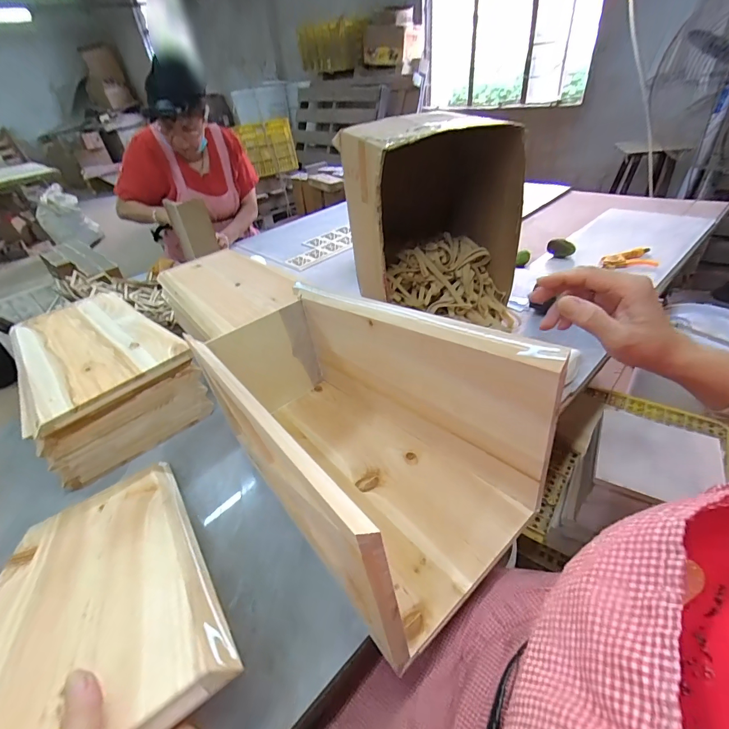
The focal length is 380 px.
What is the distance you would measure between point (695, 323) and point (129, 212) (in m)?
1.870

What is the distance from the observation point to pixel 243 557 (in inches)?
20.44

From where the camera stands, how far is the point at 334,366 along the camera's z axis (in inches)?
26.40

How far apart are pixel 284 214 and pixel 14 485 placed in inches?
91.55

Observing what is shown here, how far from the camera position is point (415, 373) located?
20.19 inches

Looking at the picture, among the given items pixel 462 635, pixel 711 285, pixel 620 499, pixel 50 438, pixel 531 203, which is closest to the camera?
pixel 462 635

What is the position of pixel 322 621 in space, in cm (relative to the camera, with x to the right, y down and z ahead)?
(-4.6, 28.4, 42.3)

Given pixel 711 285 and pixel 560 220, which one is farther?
pixel 711 285

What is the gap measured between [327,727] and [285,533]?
0.226 metres

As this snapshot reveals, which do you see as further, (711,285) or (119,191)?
(711,285)

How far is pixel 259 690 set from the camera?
382 mm

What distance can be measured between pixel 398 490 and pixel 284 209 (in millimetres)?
2440

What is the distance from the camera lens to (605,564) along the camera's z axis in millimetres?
214

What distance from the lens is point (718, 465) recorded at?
60.8cm

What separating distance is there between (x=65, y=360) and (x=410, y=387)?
58.3cm

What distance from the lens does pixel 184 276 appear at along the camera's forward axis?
882mm

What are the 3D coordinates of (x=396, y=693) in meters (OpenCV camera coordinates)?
(0.038, 0.388, 0.451)

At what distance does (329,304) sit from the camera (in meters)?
0.577

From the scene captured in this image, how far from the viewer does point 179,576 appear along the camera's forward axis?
347 mm

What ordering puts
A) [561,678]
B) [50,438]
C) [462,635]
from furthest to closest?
1. [50,438]
2. [462,635]
3. [561,678]

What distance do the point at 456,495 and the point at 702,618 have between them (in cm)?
34.7

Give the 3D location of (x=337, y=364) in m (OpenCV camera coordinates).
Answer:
(-0.046, 0.000, 0.659)

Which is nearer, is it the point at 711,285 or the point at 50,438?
the point at 50,438
